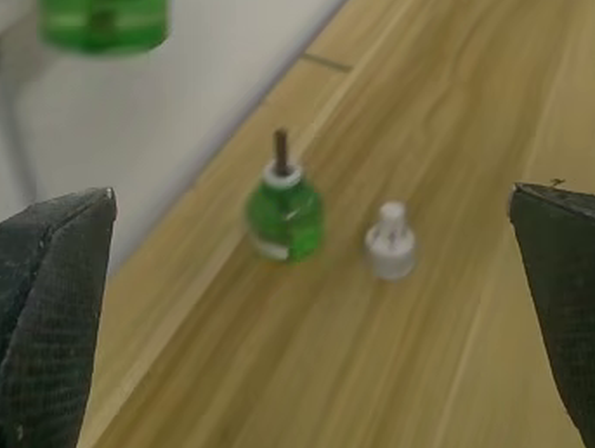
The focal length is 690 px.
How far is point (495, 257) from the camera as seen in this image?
38.0 cm

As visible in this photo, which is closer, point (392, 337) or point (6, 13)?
point (6, 13)

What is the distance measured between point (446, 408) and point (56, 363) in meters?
0.268

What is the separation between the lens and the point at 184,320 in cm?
35.9

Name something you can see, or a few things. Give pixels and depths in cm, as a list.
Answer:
- white cap (392, 243): 36.7 cm

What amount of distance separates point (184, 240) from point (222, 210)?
31 millimetres

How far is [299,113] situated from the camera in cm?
48.4

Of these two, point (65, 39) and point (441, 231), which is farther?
point (441, 231)

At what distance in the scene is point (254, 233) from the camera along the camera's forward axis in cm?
37.9

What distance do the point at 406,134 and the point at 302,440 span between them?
0.228 meters

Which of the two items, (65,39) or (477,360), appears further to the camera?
(477,360)

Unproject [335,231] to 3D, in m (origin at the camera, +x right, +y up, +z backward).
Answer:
(0.020, -0.003, -0.400)

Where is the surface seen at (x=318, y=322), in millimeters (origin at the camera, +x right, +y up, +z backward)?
(9, -49, -355)

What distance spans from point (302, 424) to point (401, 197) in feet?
0.521

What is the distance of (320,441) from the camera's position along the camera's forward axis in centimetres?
30.9

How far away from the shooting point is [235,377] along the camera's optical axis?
0.334 meters

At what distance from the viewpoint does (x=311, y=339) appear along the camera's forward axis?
348 millimetres

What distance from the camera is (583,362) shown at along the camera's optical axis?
87 mm
